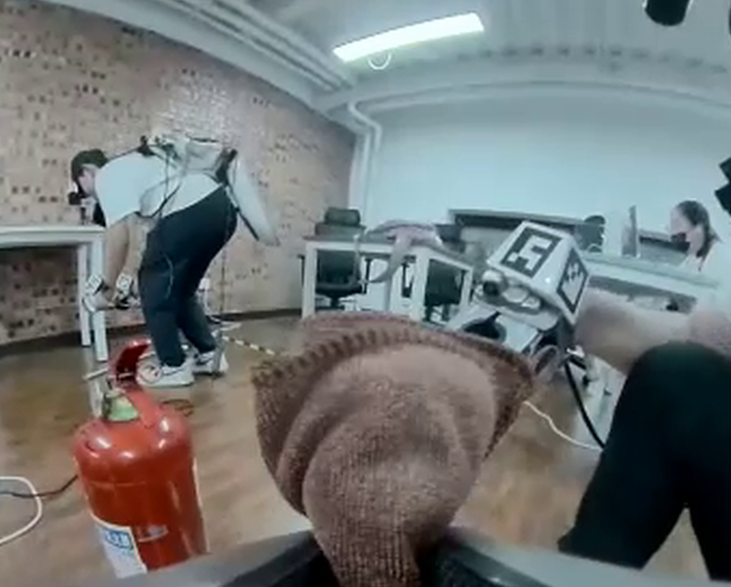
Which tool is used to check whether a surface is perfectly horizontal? A spirit level
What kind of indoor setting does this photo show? An office or workshop room with desks
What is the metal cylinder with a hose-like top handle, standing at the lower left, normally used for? Putting out fires
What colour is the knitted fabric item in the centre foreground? The knitted item is brown.
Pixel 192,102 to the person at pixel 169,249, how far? Just about 2.09 m.
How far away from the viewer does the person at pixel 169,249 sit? 1.32 m from the camera.
